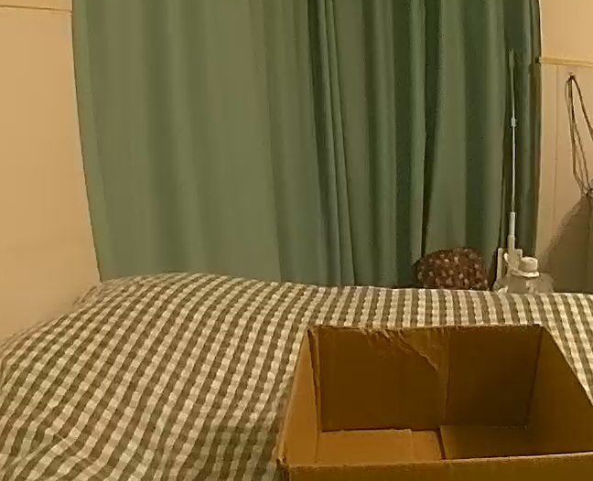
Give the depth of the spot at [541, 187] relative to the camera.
Its depth is about 2.14 m.

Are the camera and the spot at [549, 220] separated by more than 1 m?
yes

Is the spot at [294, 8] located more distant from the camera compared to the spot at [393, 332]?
yes

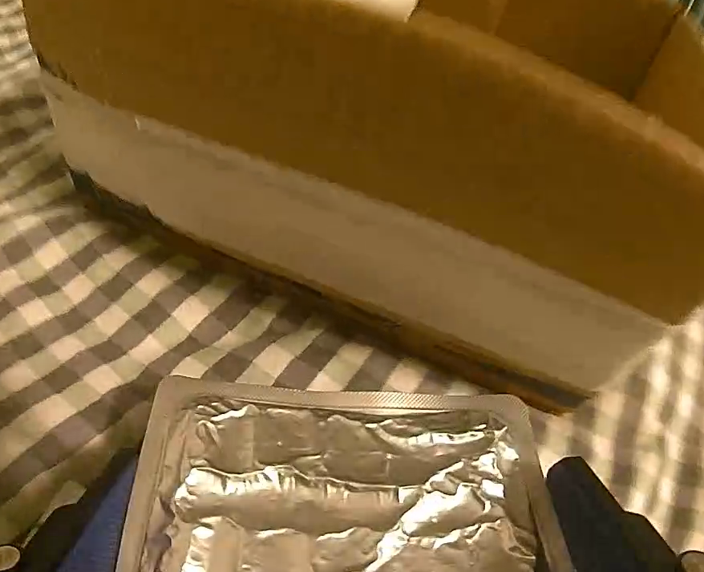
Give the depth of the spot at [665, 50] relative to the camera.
Its depth is about 0.18 m.

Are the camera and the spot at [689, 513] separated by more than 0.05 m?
yes

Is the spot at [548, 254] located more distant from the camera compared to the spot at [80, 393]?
no

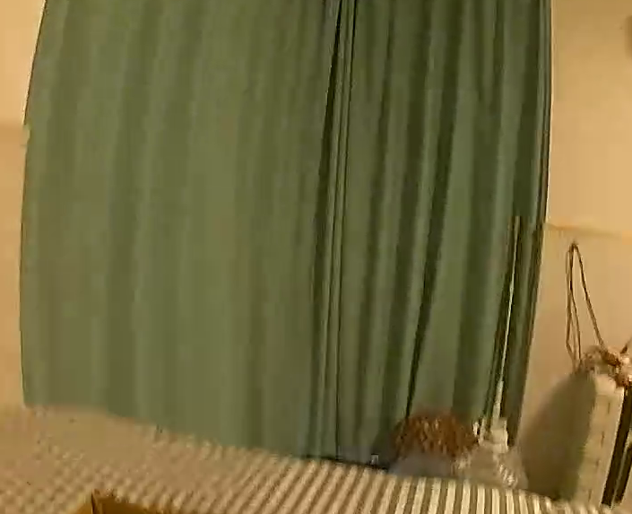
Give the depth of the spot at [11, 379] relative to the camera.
Its depth is about 0.82 m.

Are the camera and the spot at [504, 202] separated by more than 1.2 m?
yes

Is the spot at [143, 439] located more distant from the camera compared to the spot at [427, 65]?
no

